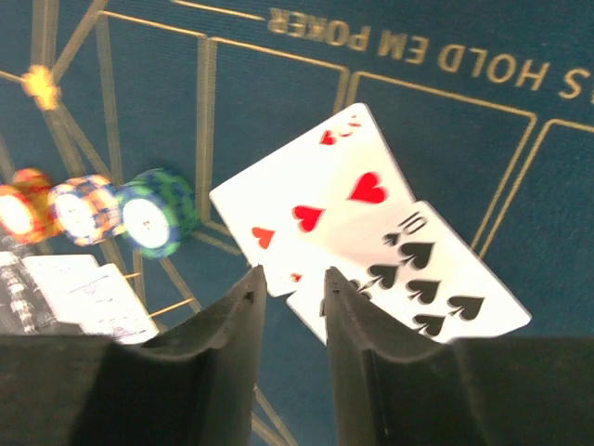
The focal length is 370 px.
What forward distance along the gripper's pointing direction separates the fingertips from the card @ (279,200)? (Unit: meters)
0.03
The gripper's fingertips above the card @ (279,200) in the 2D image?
no
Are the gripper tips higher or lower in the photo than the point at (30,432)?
higher
